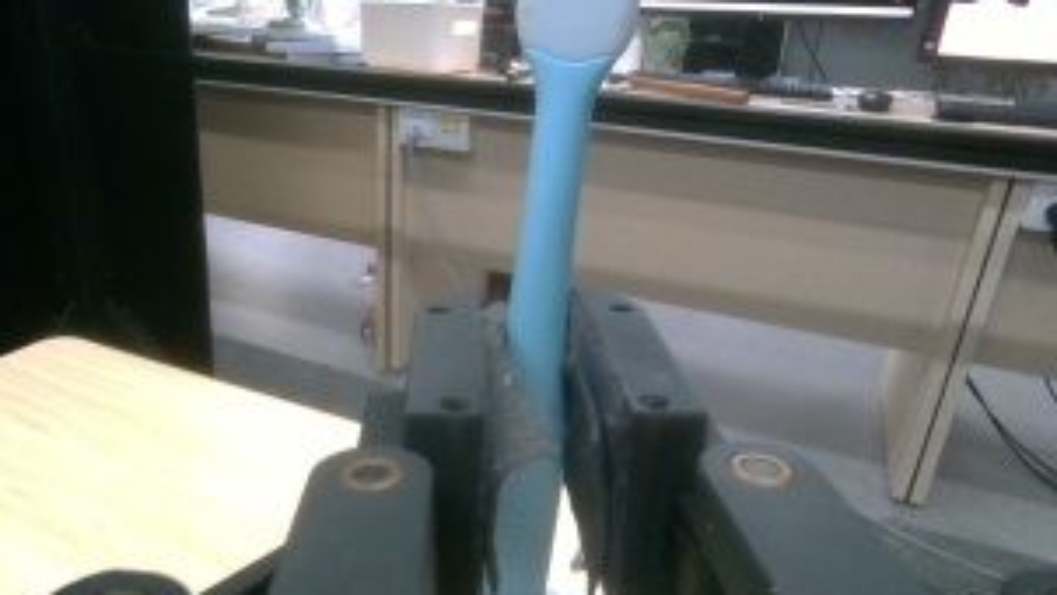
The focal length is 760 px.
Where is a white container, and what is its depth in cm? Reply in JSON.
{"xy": [421, 33], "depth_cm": 160.0}
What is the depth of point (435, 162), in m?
1.679
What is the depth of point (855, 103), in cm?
127.2
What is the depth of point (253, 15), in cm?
200.1
